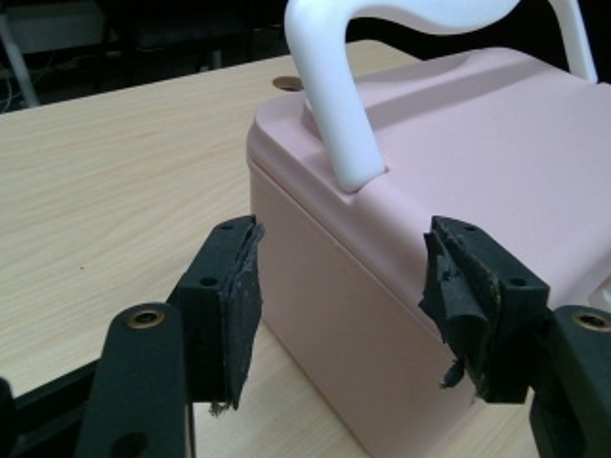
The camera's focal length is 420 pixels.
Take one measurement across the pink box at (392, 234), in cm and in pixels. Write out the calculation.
Real size: about 22.9 cm
Opposite edges: (283, 341), (561, 71)
Apparent size = sqrt((561 - 283)^2 + (341 - 71)^2) = 388 px
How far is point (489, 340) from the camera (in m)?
0.07
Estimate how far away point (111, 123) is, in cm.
44.7
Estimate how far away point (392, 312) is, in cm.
15.5
